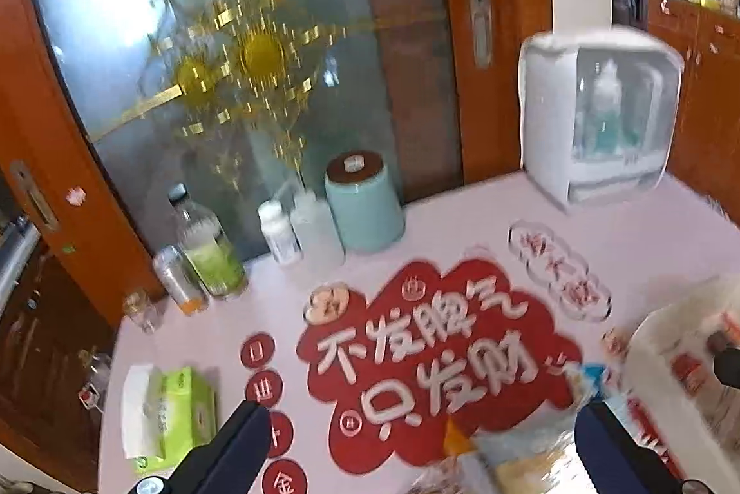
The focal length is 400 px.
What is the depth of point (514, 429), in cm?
40.8
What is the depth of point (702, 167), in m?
1.66
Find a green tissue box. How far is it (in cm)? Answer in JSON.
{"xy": [187, 414], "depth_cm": 38.6}
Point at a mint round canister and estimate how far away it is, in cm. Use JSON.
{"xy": [358, 184], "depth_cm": 54.3}
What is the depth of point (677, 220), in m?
0.60
